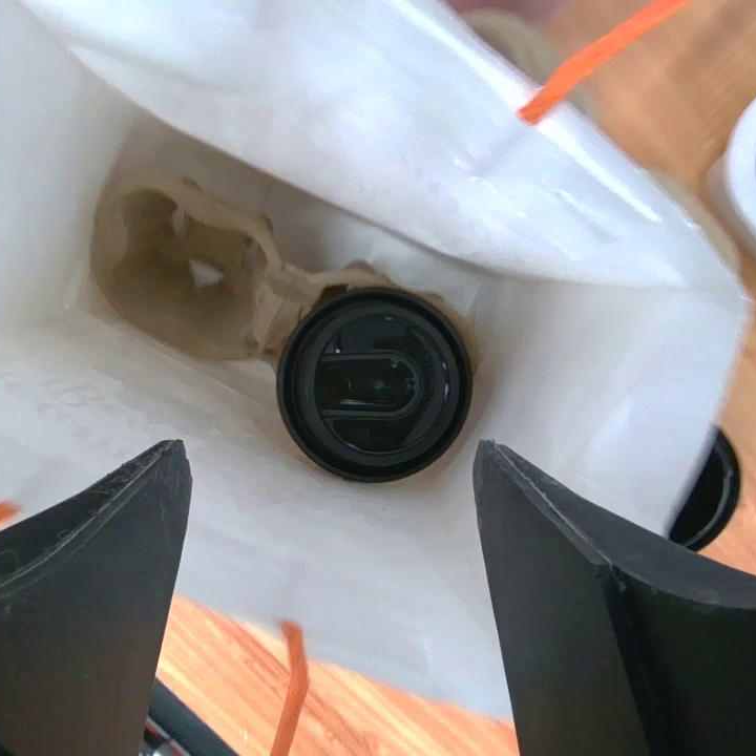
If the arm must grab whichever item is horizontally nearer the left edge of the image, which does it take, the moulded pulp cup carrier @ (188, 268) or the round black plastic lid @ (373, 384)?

the moulded pulp cup carrier

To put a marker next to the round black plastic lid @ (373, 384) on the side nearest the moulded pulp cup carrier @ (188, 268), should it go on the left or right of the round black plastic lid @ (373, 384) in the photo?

left

